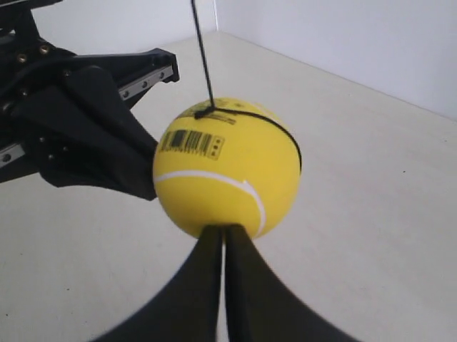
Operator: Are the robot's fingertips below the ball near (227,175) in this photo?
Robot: Yes.
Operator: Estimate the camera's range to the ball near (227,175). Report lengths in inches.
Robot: Roughly 4.4 inches.
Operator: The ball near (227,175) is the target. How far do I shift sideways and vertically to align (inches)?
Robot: That's 0.0 inches right and 1.1 inches up.
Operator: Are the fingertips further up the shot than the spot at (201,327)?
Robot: Yes.
